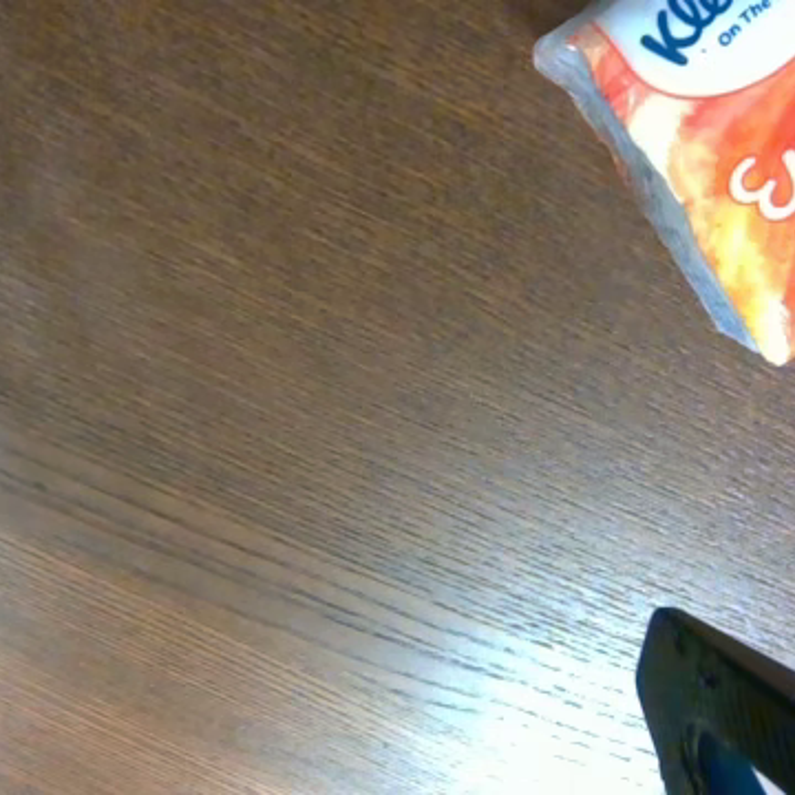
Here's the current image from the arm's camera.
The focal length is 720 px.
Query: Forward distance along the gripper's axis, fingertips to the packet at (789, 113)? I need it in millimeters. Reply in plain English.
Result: The forward offset of the packet at (789, 113) from the gripper's fingertips along the gripper's axis is 53 mm.
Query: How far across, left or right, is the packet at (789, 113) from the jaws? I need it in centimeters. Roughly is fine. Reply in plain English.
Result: Taken left-right from the claw, the packet at (789, 113) is located 8 cm to the right.
